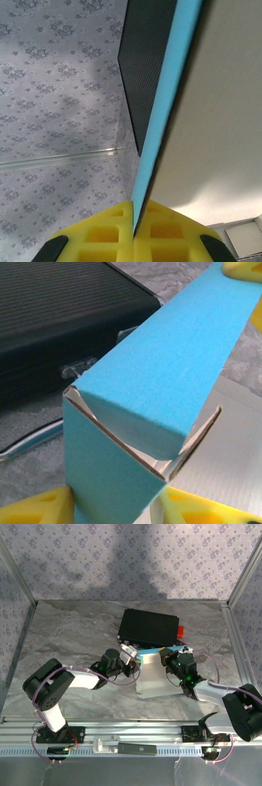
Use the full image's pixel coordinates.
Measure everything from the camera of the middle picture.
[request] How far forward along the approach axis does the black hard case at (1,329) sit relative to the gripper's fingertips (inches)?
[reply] 3.9 in
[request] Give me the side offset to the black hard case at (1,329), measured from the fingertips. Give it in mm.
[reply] 75 mm to the left
